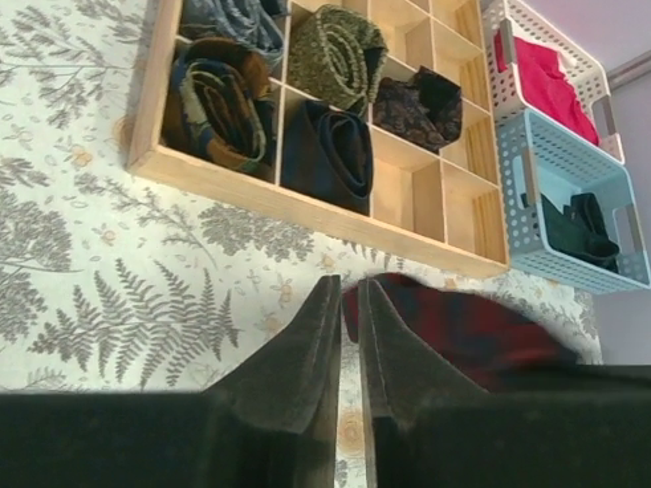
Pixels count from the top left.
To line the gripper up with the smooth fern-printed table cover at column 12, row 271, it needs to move 23.6 cm left.
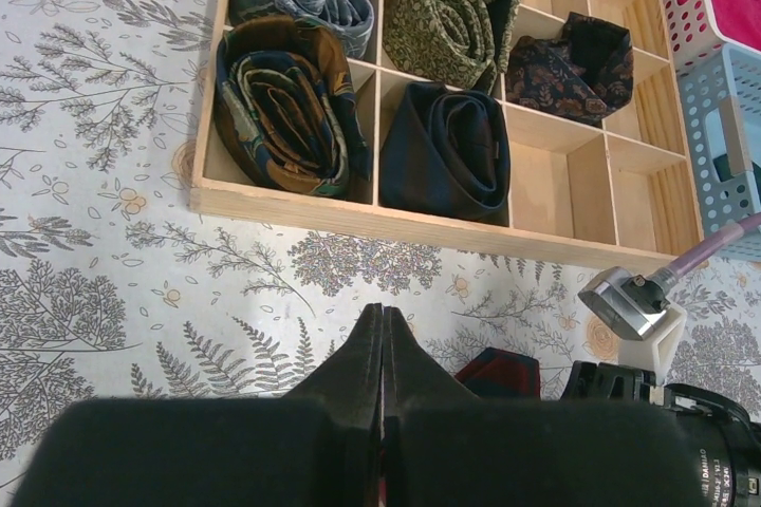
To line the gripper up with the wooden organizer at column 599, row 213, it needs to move 18.5 cm right.
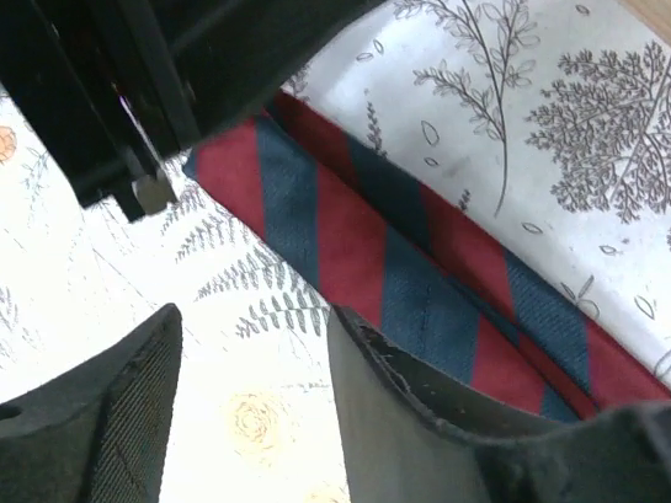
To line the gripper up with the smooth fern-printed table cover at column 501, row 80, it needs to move 7.5 cm right.
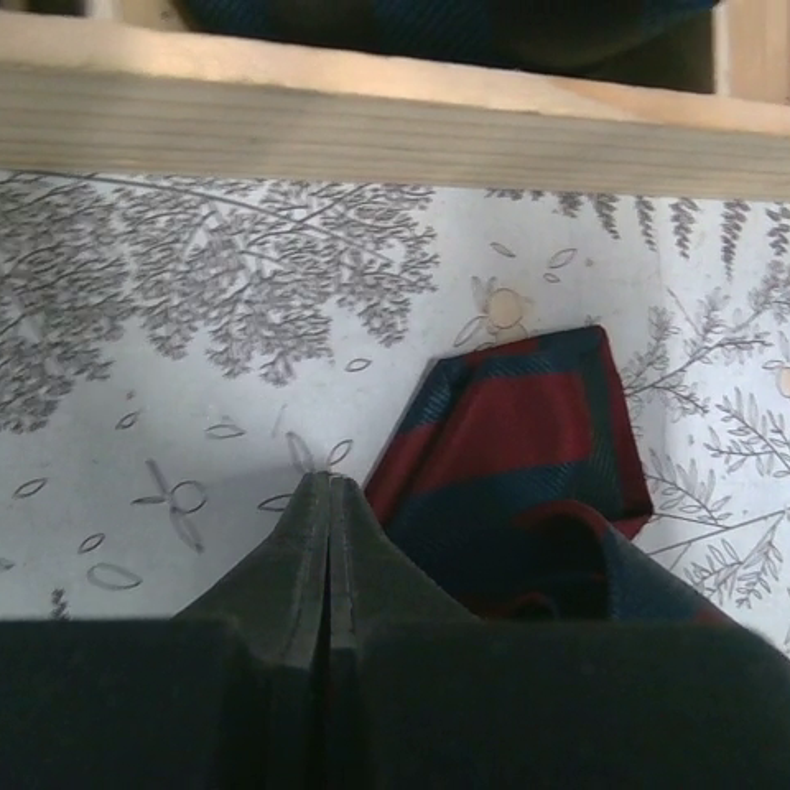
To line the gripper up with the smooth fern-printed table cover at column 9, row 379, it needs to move 5.9 cm left.
